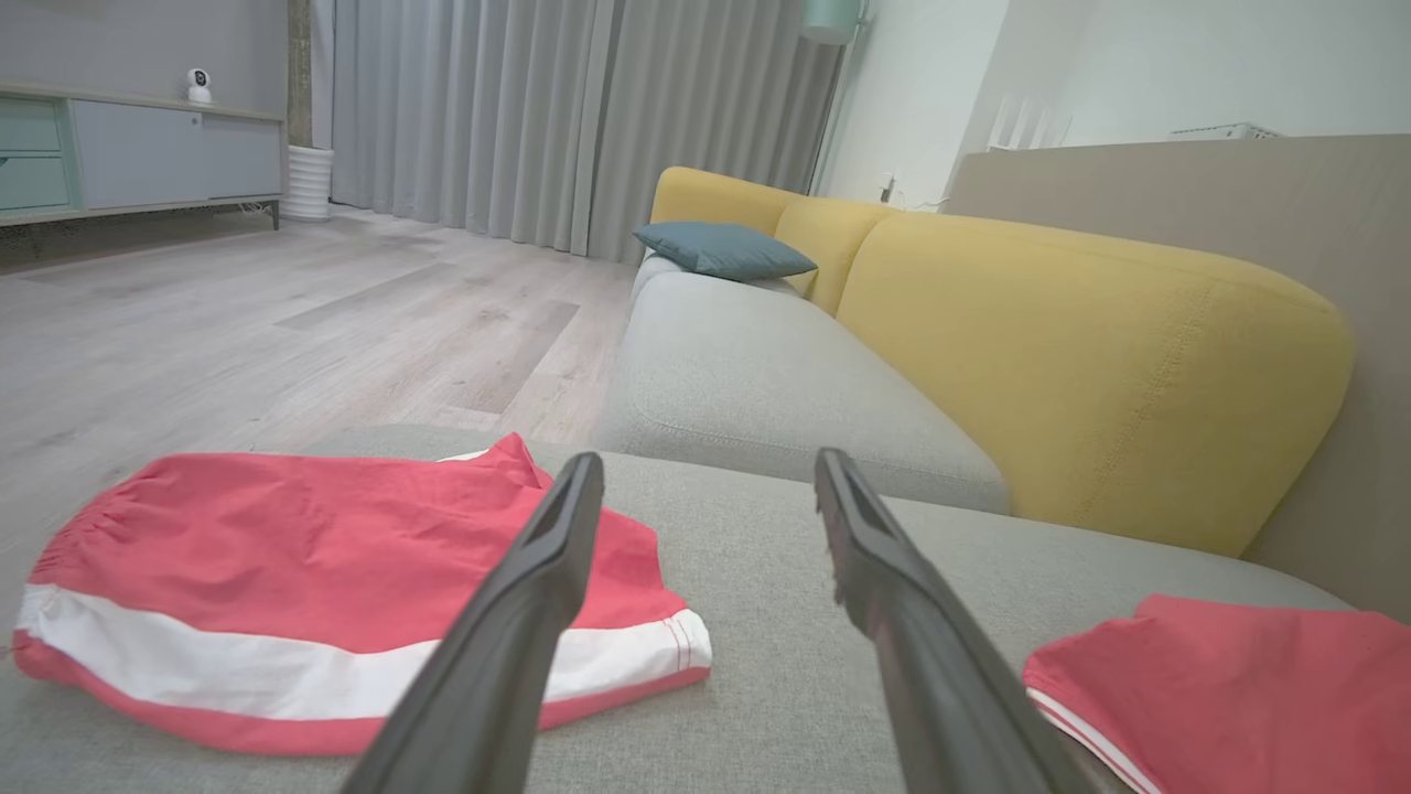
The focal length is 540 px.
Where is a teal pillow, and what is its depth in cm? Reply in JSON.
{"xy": [721, 250], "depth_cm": 170.4}
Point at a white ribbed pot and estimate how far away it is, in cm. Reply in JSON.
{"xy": [308, 181], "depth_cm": 268.5}
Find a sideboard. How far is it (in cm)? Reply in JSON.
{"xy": [133, 154], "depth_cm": 167.0}
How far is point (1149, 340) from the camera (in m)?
0.630
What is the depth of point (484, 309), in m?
2.058
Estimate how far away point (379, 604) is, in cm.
25.8
